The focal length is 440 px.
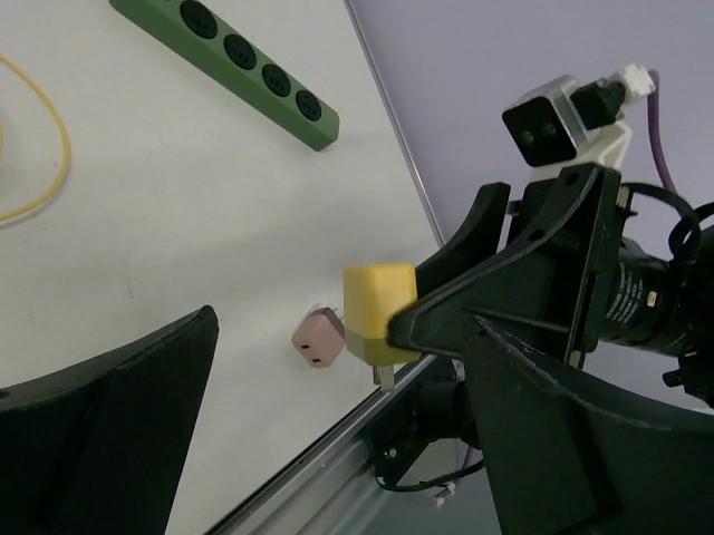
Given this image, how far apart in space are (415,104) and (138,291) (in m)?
0.56

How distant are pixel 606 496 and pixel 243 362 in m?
0.34

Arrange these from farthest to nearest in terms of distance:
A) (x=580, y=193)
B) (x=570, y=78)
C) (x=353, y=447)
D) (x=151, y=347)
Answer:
(x=353, y=447)
(x=570, y=78)
(x=580, y=193)
(x=151, y=347)

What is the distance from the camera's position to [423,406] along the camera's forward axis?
489mm

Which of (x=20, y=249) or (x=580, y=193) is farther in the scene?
(x=20, y=249)

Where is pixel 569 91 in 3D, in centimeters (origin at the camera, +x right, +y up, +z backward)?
(11.4, 9.5, -23.1)

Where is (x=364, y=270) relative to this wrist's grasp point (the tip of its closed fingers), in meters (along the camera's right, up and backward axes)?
(0.010, 0.018, -0.041)

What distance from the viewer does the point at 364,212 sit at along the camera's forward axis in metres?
0.56

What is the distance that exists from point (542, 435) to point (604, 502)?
2.0 centimetres

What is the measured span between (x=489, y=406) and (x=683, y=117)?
59.2 cm

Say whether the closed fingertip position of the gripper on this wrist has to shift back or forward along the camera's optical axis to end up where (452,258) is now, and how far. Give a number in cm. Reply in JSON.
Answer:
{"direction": "forward", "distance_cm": 9.2}

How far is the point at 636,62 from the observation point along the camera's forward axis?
54.0cm

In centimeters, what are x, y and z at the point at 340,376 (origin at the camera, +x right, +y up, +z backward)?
(-1.5, -11.0, -45.3)

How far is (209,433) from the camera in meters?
0.33

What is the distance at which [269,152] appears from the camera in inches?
18.17

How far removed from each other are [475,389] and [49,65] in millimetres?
370

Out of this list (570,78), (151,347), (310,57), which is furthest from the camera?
(310,57)

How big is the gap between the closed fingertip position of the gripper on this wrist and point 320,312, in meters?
0.28

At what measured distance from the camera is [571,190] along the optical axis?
0.20 m

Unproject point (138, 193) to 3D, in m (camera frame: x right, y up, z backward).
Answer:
(-0.171, 0.061, -0.342)

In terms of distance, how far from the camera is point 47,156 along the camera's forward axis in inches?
11.81

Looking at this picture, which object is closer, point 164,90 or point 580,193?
point 580,193

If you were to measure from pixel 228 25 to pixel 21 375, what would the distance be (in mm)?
353

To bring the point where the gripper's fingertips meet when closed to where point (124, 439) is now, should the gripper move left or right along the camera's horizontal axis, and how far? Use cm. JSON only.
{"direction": "left", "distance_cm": 4.3}

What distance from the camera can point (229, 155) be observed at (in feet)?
1.38

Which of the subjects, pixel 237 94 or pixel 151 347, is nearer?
pixel 151 347

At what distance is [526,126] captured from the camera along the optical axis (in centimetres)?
25.6
